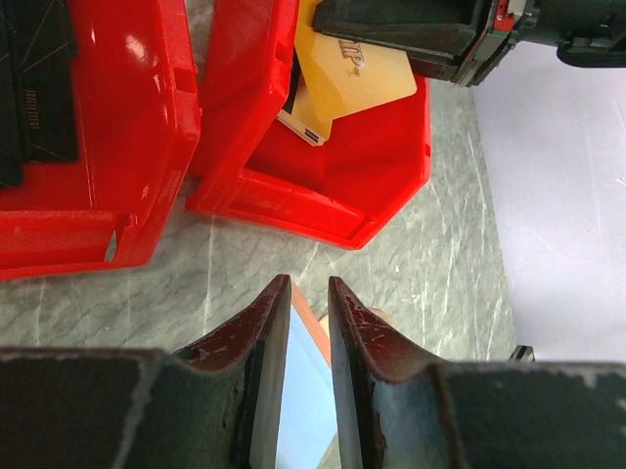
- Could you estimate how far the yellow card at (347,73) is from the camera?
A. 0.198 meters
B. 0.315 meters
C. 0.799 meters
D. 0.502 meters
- A
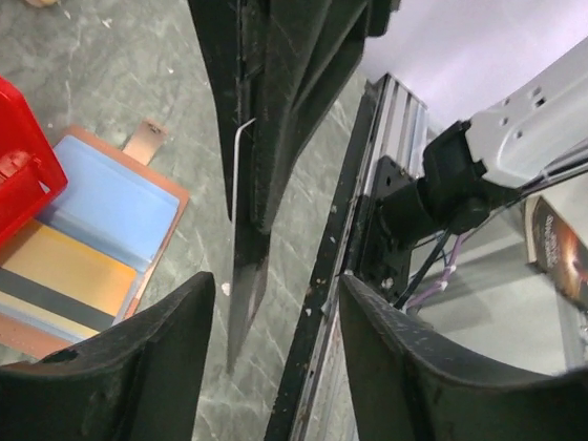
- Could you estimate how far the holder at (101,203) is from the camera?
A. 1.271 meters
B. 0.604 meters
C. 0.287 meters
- C
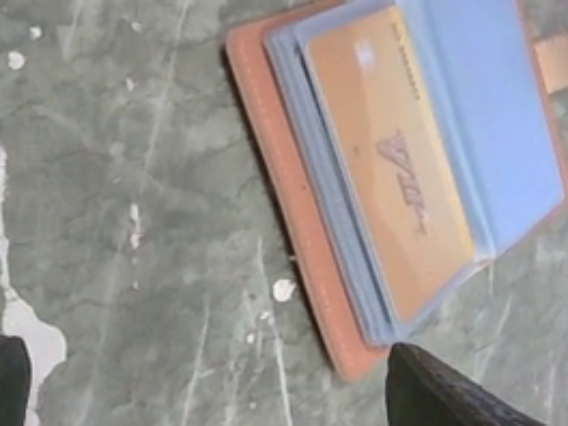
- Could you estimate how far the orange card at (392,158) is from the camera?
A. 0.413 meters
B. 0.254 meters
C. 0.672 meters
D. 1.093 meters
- B
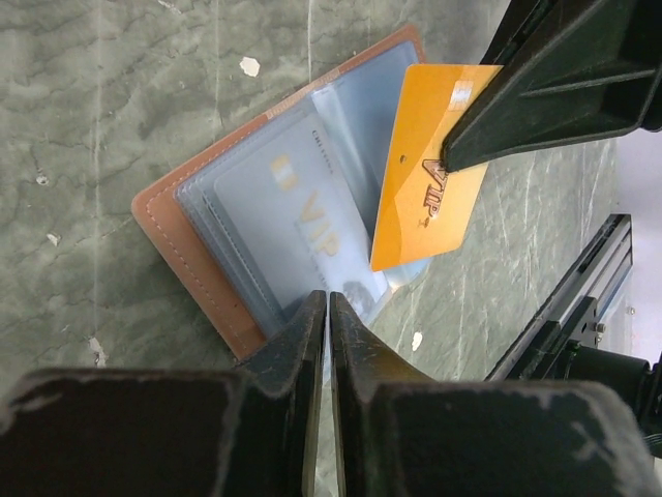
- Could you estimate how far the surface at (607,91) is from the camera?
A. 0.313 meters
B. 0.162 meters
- B
